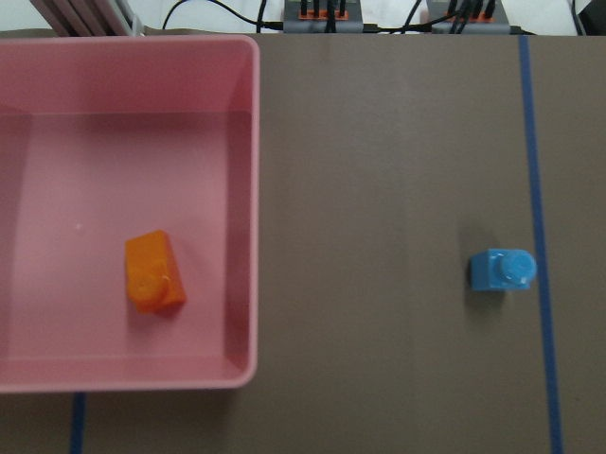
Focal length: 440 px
19 mm of clearance, enough for the small blue block at column 502, row 270? Yes or no?
Answer: no
